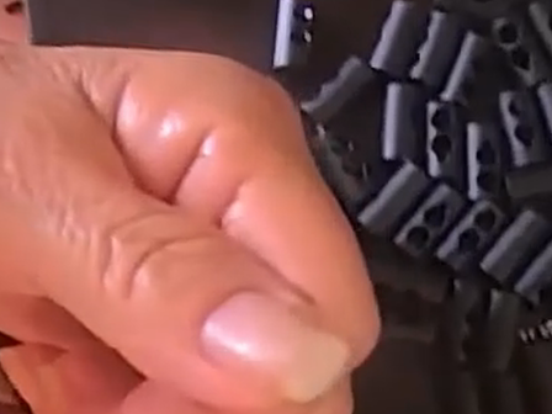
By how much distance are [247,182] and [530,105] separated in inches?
3.64

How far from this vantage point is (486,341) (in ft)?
0.670

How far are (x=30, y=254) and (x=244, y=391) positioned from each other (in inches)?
1.67

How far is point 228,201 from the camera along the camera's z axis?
14.8 cm

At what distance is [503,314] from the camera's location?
0.205 metres

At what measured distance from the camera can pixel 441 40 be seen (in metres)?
0.219

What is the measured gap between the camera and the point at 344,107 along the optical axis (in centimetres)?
21.8

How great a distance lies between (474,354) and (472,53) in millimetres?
69

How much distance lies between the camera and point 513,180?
21.0 centimetres

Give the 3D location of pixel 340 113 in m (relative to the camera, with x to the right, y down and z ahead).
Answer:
(0.015, -0.021, 0.219)

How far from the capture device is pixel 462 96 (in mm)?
215

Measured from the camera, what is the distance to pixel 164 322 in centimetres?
13.3

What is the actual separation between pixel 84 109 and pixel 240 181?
0.029 meters

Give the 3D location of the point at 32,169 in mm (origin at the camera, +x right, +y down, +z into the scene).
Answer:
(-35, -5, 144)

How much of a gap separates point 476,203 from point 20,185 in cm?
10.5

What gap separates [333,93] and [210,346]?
0.100 metres

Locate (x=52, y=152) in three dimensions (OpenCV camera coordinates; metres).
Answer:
(-0.033, -0.008, 0.146)

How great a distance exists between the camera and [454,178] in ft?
0.692
